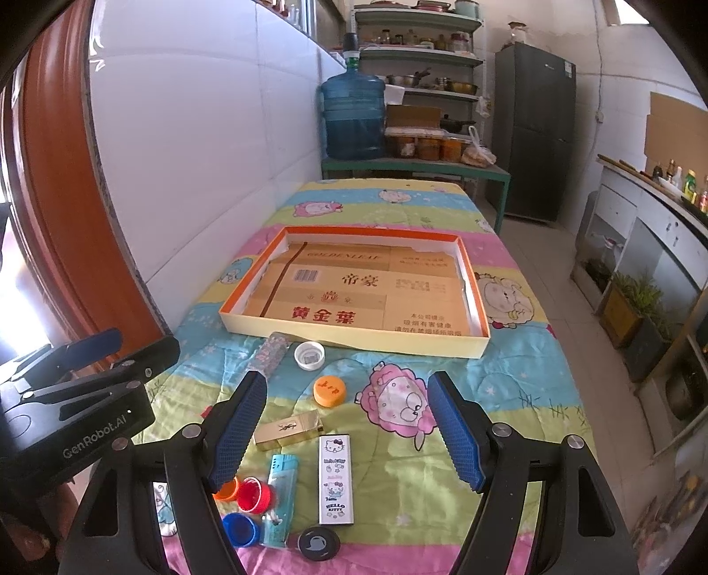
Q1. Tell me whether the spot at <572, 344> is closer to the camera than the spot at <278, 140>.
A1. No.

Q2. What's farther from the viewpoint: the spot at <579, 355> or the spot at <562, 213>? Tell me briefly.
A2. The spot at <562, 213> is further.

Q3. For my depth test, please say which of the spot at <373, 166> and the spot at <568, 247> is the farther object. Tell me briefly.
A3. That's the spot at <568, 247>.

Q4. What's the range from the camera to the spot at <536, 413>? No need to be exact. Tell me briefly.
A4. Looks like 21 centimetres.

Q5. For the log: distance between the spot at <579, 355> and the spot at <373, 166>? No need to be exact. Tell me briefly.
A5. My estimate is 118 centimetres.

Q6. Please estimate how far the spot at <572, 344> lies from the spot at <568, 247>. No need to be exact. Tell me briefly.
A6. Just about 109 centimetres.

